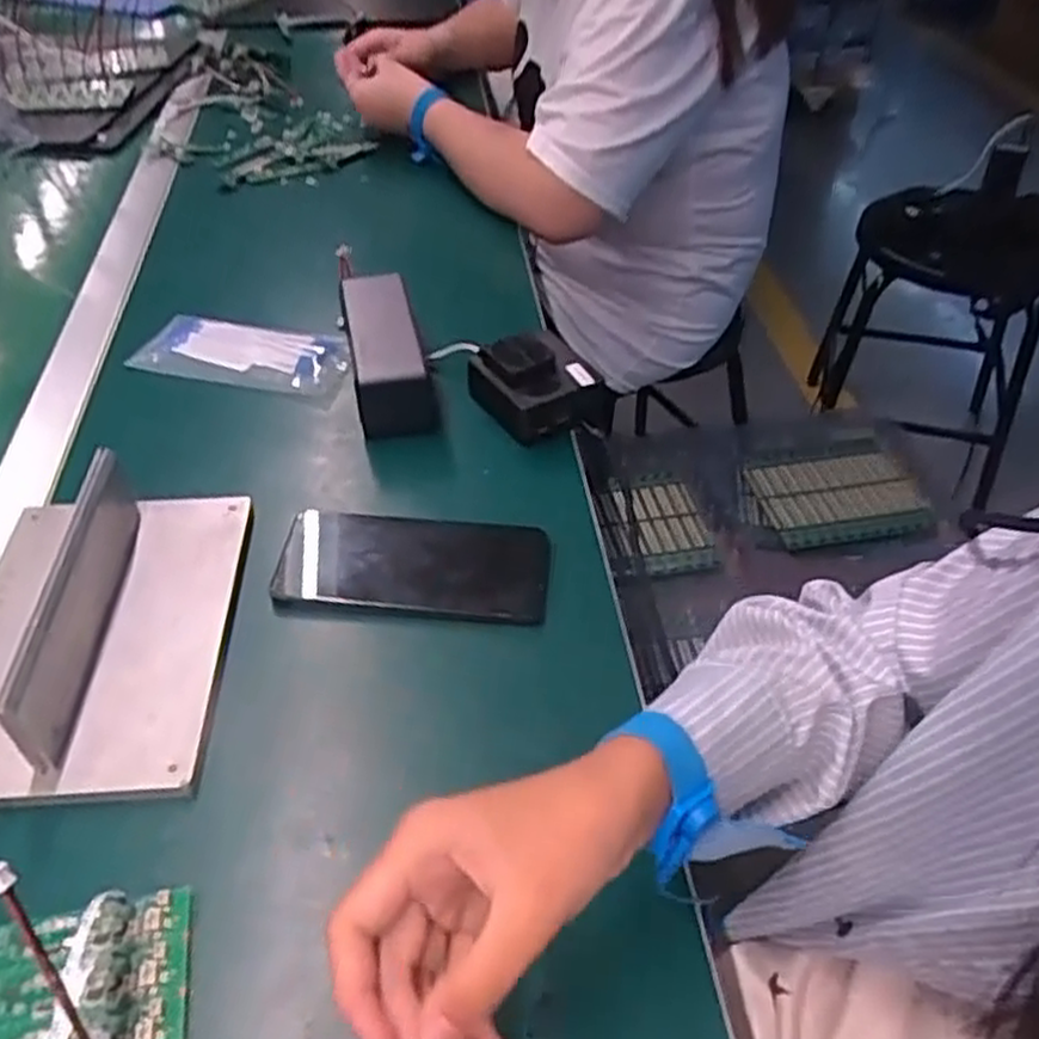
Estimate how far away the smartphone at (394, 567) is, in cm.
52.6
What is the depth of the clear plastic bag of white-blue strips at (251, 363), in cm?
70.5
